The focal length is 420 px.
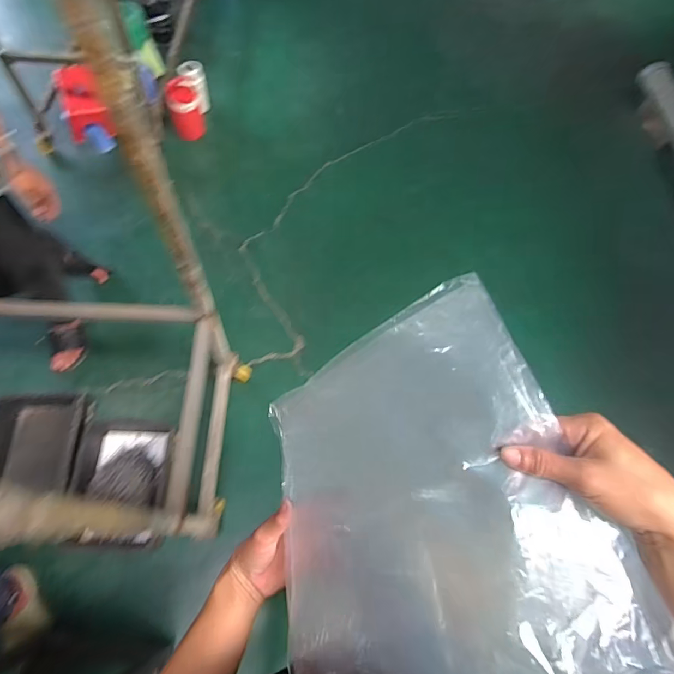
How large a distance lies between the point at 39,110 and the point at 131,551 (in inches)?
66.36

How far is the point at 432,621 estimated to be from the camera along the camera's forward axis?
0.34 metres

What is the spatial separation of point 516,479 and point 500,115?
7.634ft

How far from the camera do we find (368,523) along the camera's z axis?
398 mm

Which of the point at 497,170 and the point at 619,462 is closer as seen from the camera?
the point at 619,462

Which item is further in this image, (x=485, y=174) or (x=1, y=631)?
(x=485, y=174)

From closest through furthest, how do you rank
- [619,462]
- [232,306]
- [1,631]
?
[619,462] < [1,631] < [232,306]

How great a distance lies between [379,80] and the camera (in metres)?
2.16

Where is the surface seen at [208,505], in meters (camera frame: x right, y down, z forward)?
(-0.354, 0.458, 1.131)

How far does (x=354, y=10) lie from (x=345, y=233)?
1540 millimetres

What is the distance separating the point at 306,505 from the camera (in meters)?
0.45

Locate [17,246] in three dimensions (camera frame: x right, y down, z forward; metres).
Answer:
(-0.792, -0.224, 0.978)

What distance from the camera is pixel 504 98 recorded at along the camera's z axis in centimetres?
220.5

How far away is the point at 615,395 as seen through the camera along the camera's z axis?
1813mm

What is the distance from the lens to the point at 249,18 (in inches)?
84.42

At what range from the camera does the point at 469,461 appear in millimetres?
352

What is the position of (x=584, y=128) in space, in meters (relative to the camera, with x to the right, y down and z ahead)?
(1.177, -1.003, 2.052)

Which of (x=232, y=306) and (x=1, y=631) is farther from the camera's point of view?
(x=232, y=306)

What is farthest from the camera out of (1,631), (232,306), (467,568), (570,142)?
(570,142)

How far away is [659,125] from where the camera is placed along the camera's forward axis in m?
2.02

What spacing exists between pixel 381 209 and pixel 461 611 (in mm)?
1577

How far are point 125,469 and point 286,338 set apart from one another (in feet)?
2.23

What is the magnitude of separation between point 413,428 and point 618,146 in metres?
2.24
